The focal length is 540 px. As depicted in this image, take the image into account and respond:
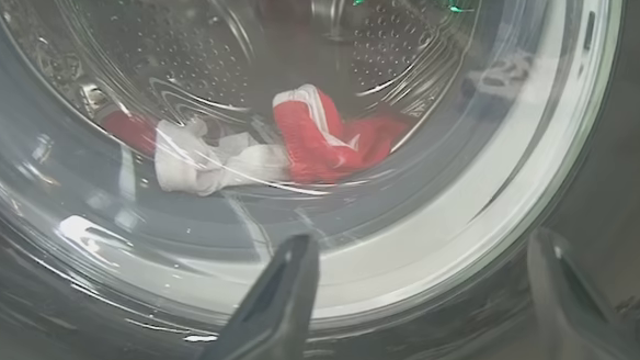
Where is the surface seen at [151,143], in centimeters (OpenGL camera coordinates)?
(-10.9, 2.3, -38.1)

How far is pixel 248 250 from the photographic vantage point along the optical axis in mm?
338

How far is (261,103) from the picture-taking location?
39.8 cm

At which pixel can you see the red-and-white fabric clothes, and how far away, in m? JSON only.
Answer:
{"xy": [312, 142], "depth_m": 0.395}

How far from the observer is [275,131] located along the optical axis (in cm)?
40.2

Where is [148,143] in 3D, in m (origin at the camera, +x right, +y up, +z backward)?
(-0.111, 0.023, -0.381)

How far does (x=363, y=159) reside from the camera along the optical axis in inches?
15.05

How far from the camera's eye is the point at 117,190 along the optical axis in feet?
1.179

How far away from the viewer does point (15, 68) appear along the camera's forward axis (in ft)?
1.145

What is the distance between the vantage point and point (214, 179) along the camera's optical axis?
1.277 ft

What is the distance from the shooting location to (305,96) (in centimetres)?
39.2
